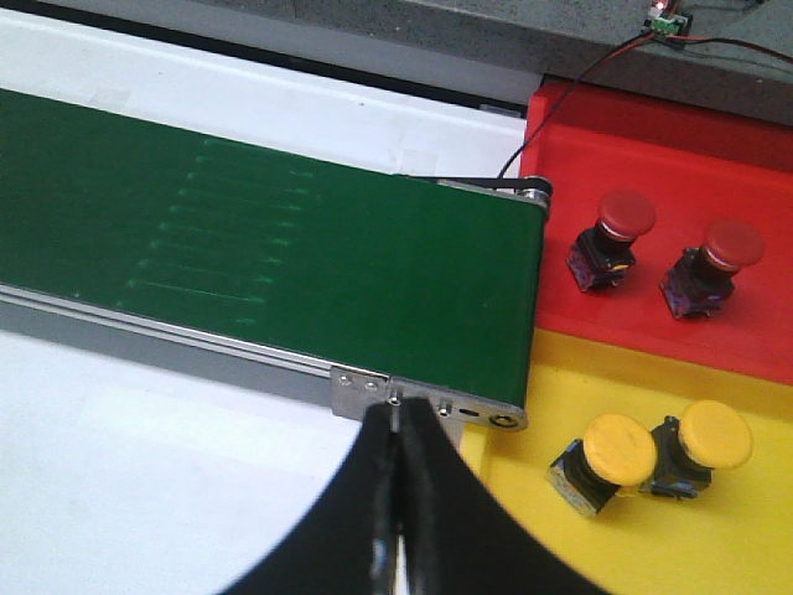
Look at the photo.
tcp to the red button at (626, 213) along the approach axis, how far -> 30.0cm.
What forward distance along the tool axis separates the fingertips from the yellow tray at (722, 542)? -> 19.5cm.
Euclidean distance, fingertips → the yellow button at (714, 434)? -> 27.3cm.
Give the two-axis move, ignoring depth, that centers the gripper on the yellow tray. -> 19.4cm to the right, 20.4cm down.
